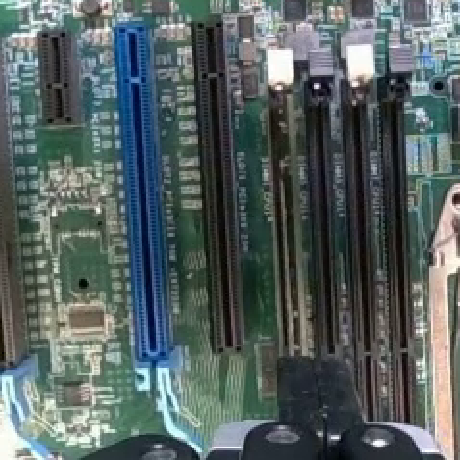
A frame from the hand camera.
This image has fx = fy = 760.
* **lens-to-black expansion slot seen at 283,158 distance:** 21.2 cm
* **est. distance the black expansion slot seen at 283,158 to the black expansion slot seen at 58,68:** 6.6 cm
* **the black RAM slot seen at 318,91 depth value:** 20.4 cm
